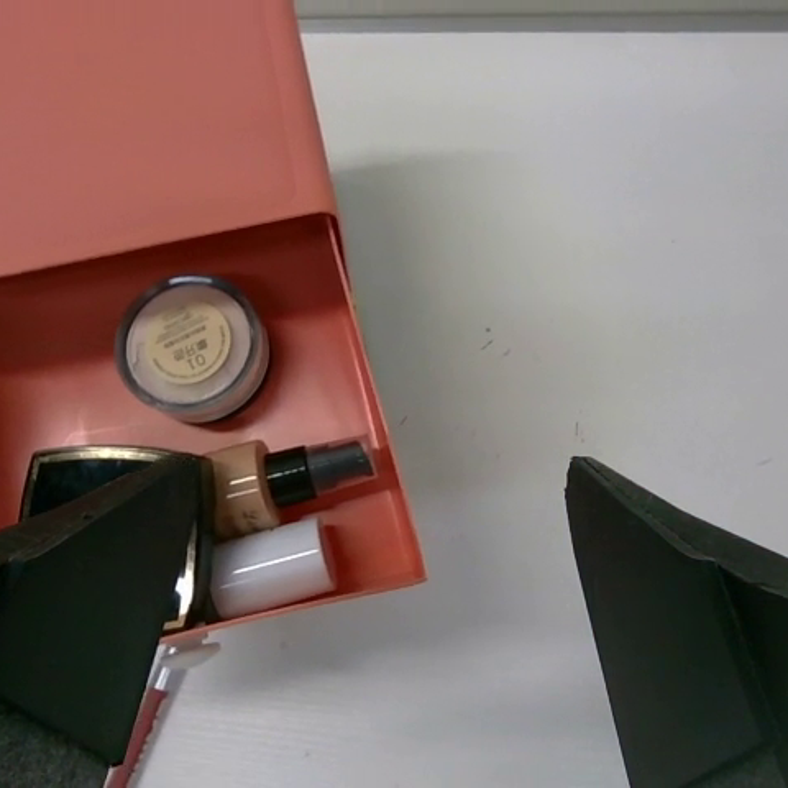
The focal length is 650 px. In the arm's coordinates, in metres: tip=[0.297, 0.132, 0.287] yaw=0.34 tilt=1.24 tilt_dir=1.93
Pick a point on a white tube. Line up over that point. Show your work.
White tube: at (266, 570)
Spot straight below the gripper: (413, 546)
Error right in the image: about -0.054 m
Error up in the image: about -0.013 m
Image right, in the arm's axes = (cos(yaw), sin(yaw)) = (cos(0.34), sin(0.34)) = (0.943, 0.333)
Image up, in the arm's axes = (-sin(yaw), cos(yaw)) = (-0.333, 0.943)
Move = error right * image right + error up * image up = -0.054 * (0.943, 0.333) + (-0.013) * (-0.333, 0.943) = (-0.047, -0.030) m
Goal = tip + move = (0.297, 0.132) + (-0.047, -0.030) = (0.250, 0.102) m
Distance to move = sqrt((-0.047)^2 + (-0.030)^2) = 0.056 m
Lined up before the move (within 0.02 m)? 0.056 >= 0.02, so no
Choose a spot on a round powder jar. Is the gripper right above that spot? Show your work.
Round powder jar: at (189, 337)
Spot straight below the gripper: (413, 546)
Error right in the image: about -0.094 m
Error up in the image: about 0.083 m
Image right, in the arm's axes = (cos(yaw), sin(yaw)) = (cos(0.34), sin(0.34)) = (0.943, 0.333)
Image up, in the arm's axes = (-sin(yaw), cos(yaw)) = (-0.333, 0.943)
Move = error right * image right + error up * image up = -0.094 * (0.943, 0.333) + 0.083 * (-0.333, 0.943) = (-0.116, 0.047) m
Goal = tip + move = (0.297, 0.132) + (-0.116, 0.047) = (0.181, 0.179) m
Distance to move = sqrt((-0.116)^2 + 0.047^2) = 0.125 m
Lined up (within 0.02 m)? 0.125 >= 0.02, so no
